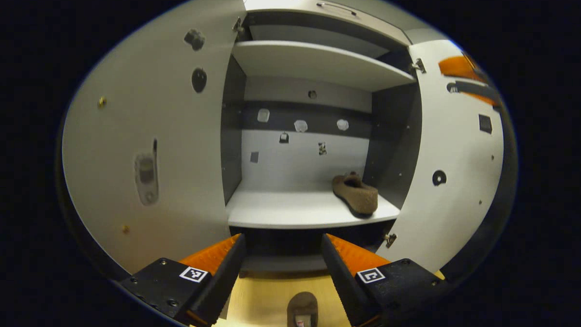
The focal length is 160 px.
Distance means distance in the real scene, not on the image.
Find the distance between the spot at pixel (168, 180) and the spot at pixel (288, 184). Roughly is fine. Write numbers in words.
forty-seven centimetres

does the spot at pixel (168, 180) sit closer to the lens than the spot at pixel (319, 87) does
yes

Give me the range from the camera to the spot at pixel (349, 100). Roughly is fine. Write numbers in words.
fifty centimetres

The spot at pixel (386, 183) and the spot at pixel (319, 87): distance? Roughly is fine. Write numbers in words.
forty-four centimetres

quick q: the spot at pixel (288, 184) farther from cam than the spot at pixel (289, 55)?
yes

Not the pixel distance, the real one: how far is the spot at pixel (289, 55) from the spot at pixel (349, 100)? Roughly is fine. Write numbers in words.
thirty centimetres

